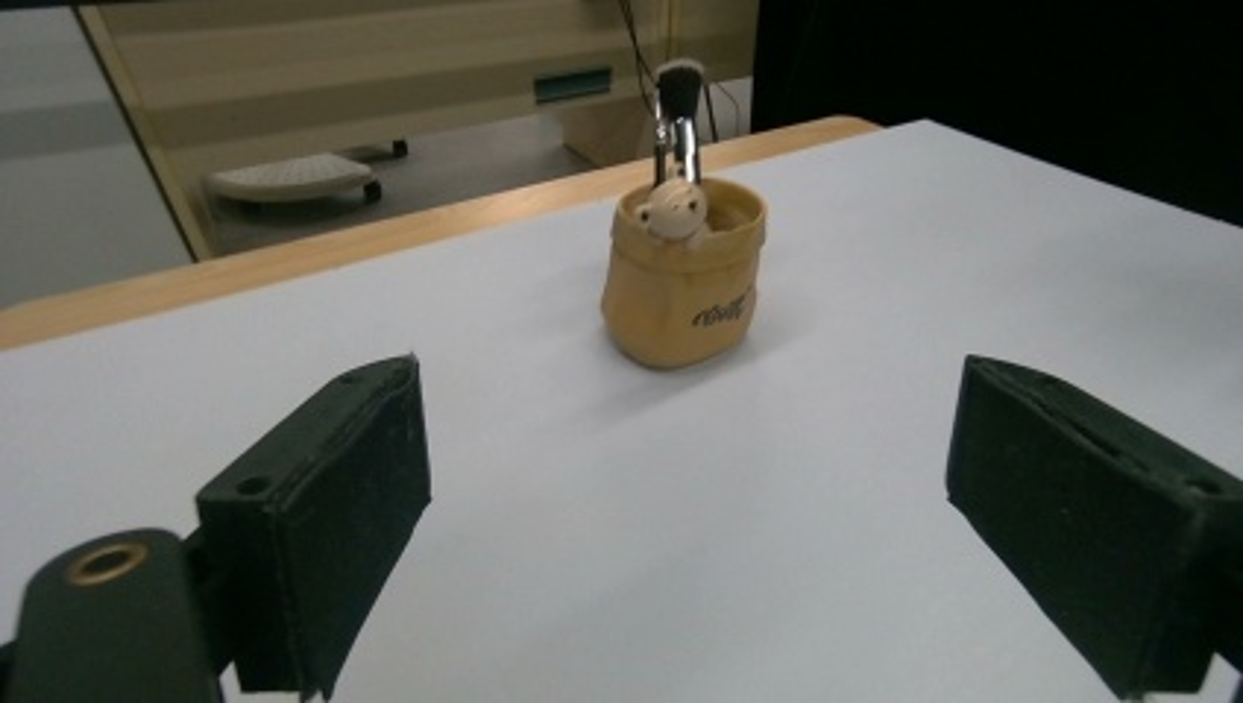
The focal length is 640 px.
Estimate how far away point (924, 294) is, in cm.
40.1
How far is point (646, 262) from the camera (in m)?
0.30
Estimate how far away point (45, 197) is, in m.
1.10
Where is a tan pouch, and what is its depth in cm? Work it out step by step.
Position in the image: (678, 285)
Edges: (610, 263), (755, 282)
Span in the image = √((755 - 610)² + (282 - 263)²) = 146 px
Actual span ≈ 7.5 cm
Depth = focal length × actual span / span in the image = 640 × 7.5 / 146 = 32.9 cm
